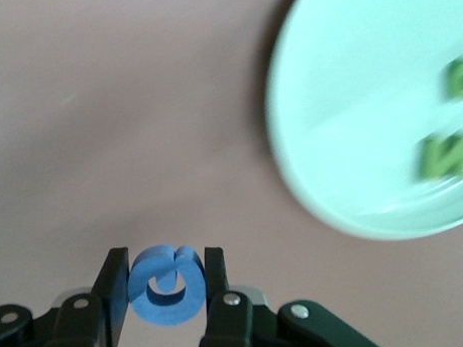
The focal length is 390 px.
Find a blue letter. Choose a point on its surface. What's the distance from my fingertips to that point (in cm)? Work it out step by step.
Where the fingertips would meet: pixel (165, 267), depth ~ 16.4 cm
Blue letter: pixel (164, 287), depth ~ 15.2 cm
Forward = object depth - fingertip depth = 15.2 - 16.4 = -1.2 cm
Right of the fingertips ~ 0.1 cm
Down from the fingertips ~ 0.4 cm
Straight-line distance = sqrt(forward**2 + right**2 + down**2) = sqrt((-1.2)**2 + 0.1**2 + 0.4**2) = 1.3 cm
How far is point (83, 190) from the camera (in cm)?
23.5
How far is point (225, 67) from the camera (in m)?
0.224
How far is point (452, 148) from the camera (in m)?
0.255
